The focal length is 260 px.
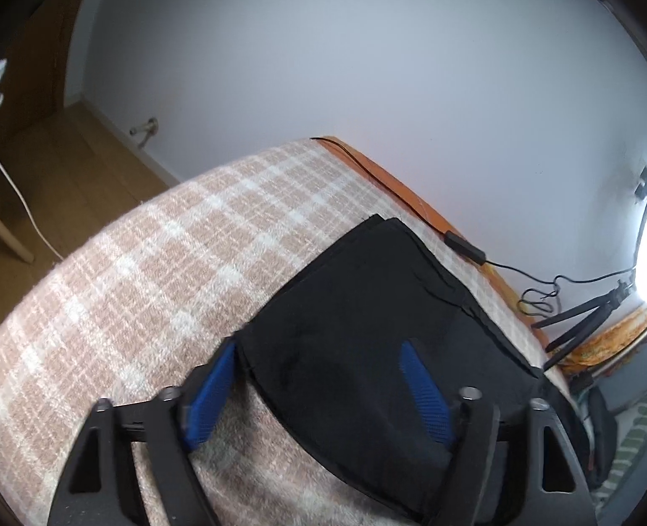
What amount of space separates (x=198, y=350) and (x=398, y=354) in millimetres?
113

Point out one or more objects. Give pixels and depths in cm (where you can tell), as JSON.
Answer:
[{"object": "black cable", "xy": [461, 241]}, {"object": "leg cuffs", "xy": [352, 313], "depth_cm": 15.1}]

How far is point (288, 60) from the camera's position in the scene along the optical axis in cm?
28.4

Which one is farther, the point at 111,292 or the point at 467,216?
the point at 467,216

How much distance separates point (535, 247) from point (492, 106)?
0.193 meters

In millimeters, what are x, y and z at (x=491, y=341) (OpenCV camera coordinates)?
(165, 75, 206)

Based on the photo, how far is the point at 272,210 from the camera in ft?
0.593

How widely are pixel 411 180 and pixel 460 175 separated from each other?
0.217 ft

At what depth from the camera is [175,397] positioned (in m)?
0.061

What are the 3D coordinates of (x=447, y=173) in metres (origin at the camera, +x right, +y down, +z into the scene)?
(0.156, -0.115, 0.287)

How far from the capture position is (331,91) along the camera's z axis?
29.1cm

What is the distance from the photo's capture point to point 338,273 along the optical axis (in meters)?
0.167

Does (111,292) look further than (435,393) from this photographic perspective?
Yes

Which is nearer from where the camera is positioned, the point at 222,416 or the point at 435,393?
the point at 435,393

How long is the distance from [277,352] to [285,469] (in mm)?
56

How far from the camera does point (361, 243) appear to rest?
197 mm

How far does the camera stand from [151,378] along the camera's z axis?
0.271 ft

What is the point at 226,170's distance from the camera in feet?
0.614
